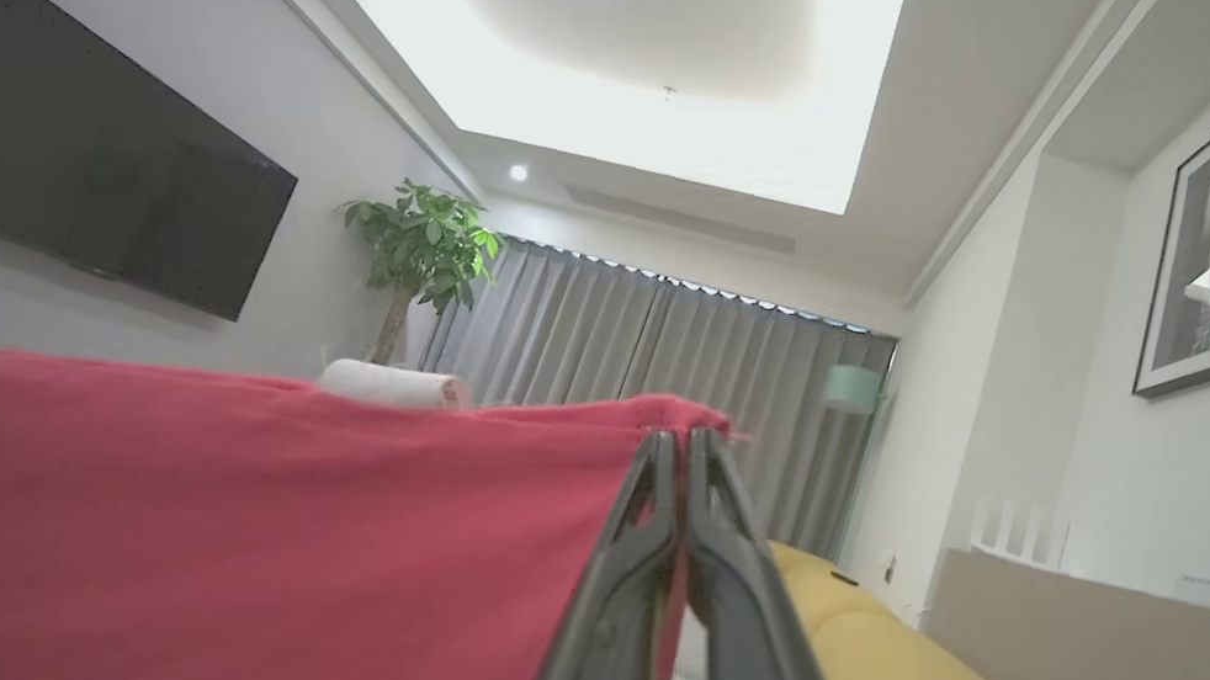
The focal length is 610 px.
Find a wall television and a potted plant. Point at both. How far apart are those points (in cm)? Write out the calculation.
Wall television: pixel (72, 157), depth ≈ 182.9 cm
Potted plant: pixel (418, 254), depth ≈ 320.2 cm
Offset in the image plane ≈ 54.6 cm
Depth offset = 320.2 - 182.9 = 137.3 cm
Distance = √(offset in the image plane² + depth offset²) = √(54.6² + 137.3²) = 147.8 cm
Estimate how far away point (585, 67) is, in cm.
271.1
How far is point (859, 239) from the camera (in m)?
3.200
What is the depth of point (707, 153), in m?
3.014
